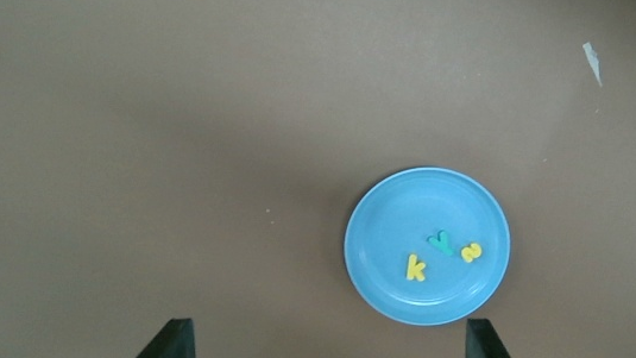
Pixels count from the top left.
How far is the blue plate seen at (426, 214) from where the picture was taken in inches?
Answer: Approximately 22.3 inches.
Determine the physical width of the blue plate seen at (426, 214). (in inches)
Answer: About 7.8 inches across.
